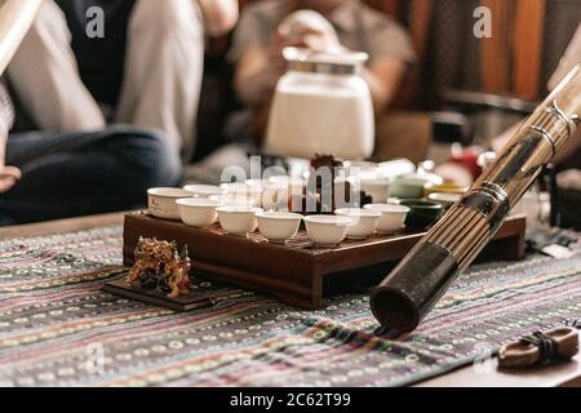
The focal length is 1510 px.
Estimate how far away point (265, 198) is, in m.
1.95
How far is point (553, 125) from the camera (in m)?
1.82
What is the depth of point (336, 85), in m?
2.43
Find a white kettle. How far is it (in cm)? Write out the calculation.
Location: (322, 107)
Edge pixels: (313, 156), (329, 53)
Span in pixels = sqrt((329 - 313)^2 + (156 - 53)^2) = 104 px
Physical span: about 16.7 cm
Depth = focal length * physical span / span in pixels = 1510 * 16.7 / 104 = 242.5 cm
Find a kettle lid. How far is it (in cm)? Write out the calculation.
Location: (324, 61)
Edge pixels: (284, 58), (364, 62)
Span in pixels = sqrt((364 - 284)^2 + (62 - 58)^2) = 80 px
Physical span: about 12.8 cm
Depth = focal length * physical span / span in pixels = 1510 * 12.8 / 80 = 241.6 cm
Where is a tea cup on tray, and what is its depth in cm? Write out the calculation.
Location: (360, 222)
Edge pixels: (335, 212), (375, 227)
Span in pixels = sqrt((375 - 335)^2 + (227 - 212)^2) = 43 px
Physical span: about 5.2 cm
Depth = focal length * physical span / span in pixels = 1510 * 5.2 / 43 = 182.6 cm
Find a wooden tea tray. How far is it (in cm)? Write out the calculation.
Location: (293, 258)
Edge pixels: (123, 251), (518, 258)
Span in pixels = sqrt((518 - 123)^2 + (258 - 251)^2) = 395 px
Physical span: about 47.7 cm
Depth = focal length * physical span / span in pixels = 1510 * 47.7 / 395 = 182.3 cm
